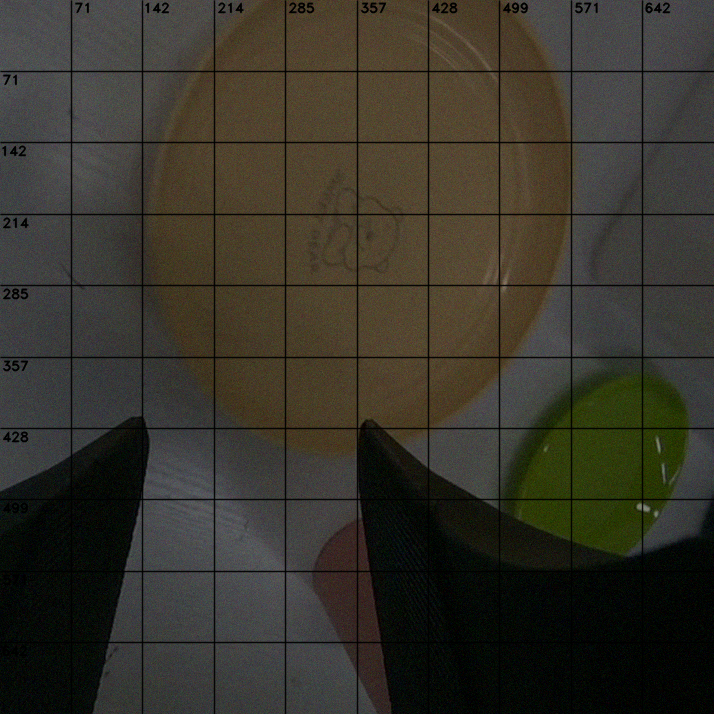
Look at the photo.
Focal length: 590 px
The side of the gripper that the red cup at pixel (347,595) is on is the right.
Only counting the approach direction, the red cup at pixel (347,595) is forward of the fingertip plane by 1.3 cm.
